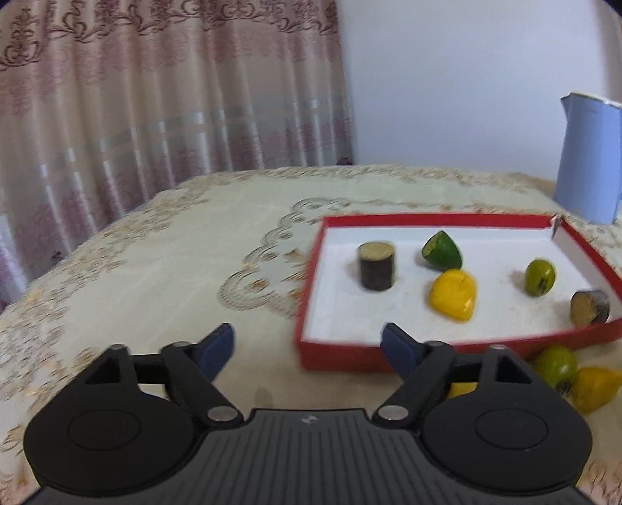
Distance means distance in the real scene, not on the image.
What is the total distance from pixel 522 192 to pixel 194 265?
58.5cm

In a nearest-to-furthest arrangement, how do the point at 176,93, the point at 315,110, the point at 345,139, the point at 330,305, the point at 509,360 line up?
the point at 509,360 → the point at 330,305 → the point at 176,93 → the point at 315,110 → the point at 345,139

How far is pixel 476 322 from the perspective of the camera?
204mm

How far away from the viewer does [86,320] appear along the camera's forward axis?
0.823 feet

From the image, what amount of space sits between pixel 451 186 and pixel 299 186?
290 millimetres

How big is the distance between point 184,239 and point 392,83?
114.1 cm

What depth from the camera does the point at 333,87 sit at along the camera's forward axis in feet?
3.870

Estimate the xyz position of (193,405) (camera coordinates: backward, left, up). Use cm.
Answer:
(-6.2, 2.9, -3.7)

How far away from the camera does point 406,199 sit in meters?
0.445

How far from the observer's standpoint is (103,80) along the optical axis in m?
0.543

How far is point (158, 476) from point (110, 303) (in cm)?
31.3

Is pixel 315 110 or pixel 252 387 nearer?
pixel 252 387

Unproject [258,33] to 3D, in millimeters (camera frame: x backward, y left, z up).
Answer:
(-795, 180, 799)

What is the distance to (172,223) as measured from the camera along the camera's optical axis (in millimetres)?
465

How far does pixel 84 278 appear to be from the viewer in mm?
332

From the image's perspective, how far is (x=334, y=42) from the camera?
106.6 cm

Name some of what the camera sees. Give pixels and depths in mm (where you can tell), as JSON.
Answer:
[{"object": "blue kettle", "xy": [586, 159]}, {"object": "red box", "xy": [311, 272], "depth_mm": 242}, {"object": "green wedge", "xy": [443, 250], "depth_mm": 254}, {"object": "green round fruit", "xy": [539, 277], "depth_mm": 201}]

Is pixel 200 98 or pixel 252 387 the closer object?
pixel 252 387
